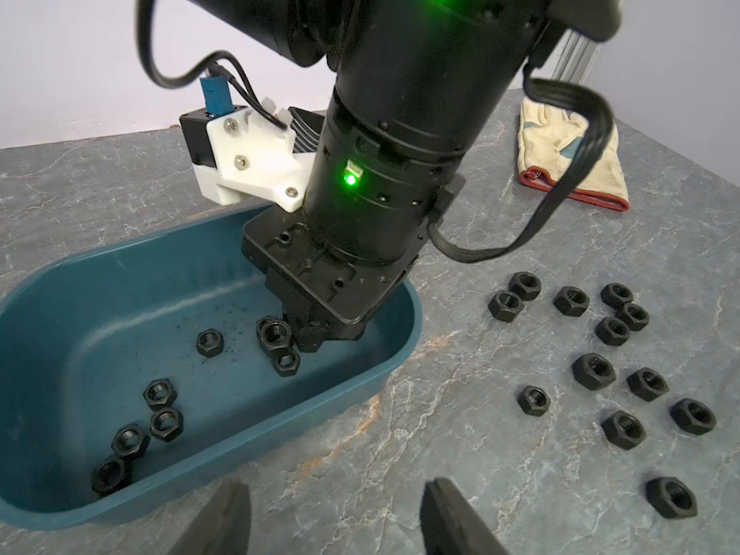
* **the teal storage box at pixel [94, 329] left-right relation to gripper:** left
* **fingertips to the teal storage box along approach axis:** 6.6 in
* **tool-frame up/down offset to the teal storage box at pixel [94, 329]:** down by 2.0 in
